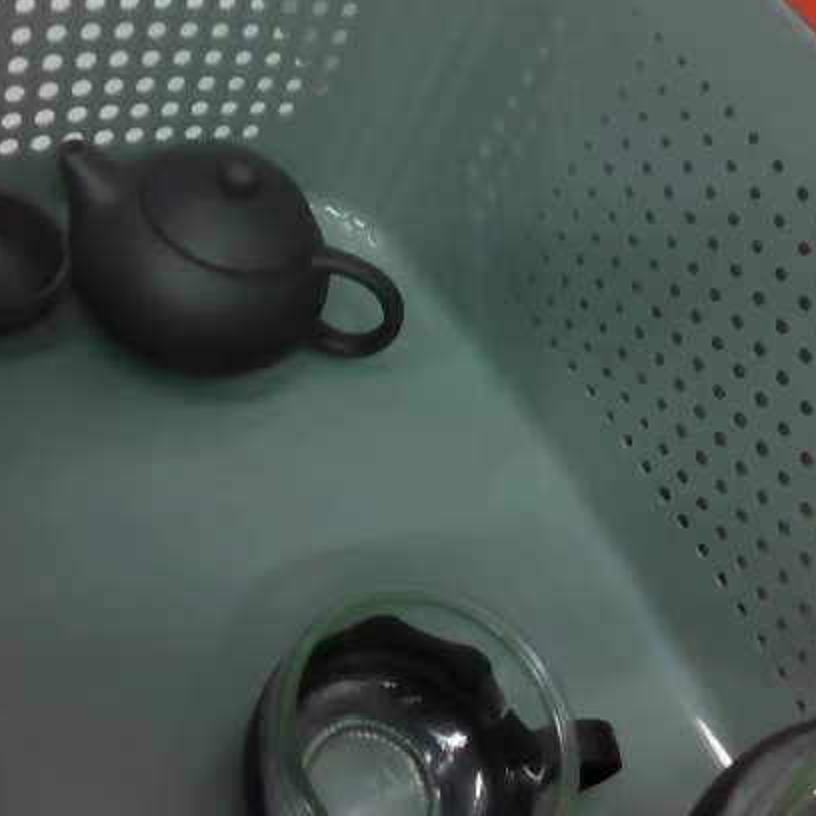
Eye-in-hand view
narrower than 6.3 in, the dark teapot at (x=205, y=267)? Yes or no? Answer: Yes.
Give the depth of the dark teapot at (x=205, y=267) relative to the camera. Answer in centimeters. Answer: 36.9 cm.
